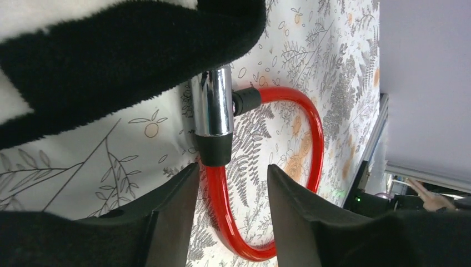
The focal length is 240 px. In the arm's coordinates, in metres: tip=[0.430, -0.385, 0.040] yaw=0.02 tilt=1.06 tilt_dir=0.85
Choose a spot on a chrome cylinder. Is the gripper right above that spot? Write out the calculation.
Chrome cylinder: pixel (211, 83)
Where the gripper would land: (225, 164)
Gap right in the image ≈ -0.012 m
Gap up in the image ≈ 0.050 m
Image right, in the arm's axes = (cos(yaw), sin(yaw)) = (cos(0.02), sin(0.02)) = (1.000, 0.020)
Image up, in the arm's axes = (-sin(yaw), cos(yaw)) = (-0.020, 1.000)
Move = gap right × image right + gap up × image up = -0.012 × (1.000, 0.020) + 0.050 × (-0.020, 1.000) = (-0.013, 0.050) m
Target = tip + move = (0.430, -0.385) + (-0.013, 0.050) = (0.417, -0.335) m
Distance to move = √((-0.013)² + 0.050²) = 0.052 m
Lined up (within 0.02 m)? 0.052 ≥ 0.02, so no
